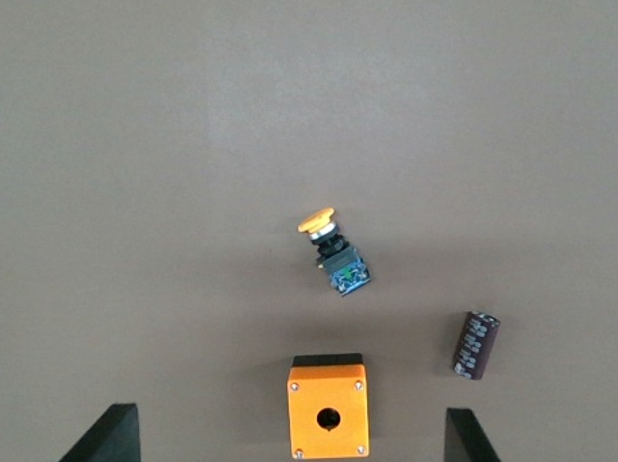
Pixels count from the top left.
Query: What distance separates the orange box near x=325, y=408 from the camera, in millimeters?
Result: 494 mm, roughly.
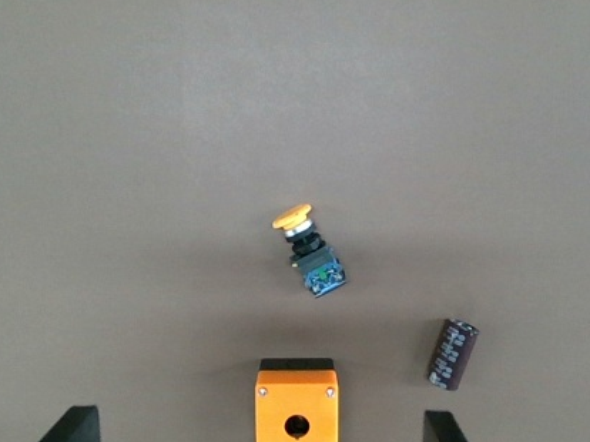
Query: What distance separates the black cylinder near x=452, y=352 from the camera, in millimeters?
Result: 508 mm, roughly.
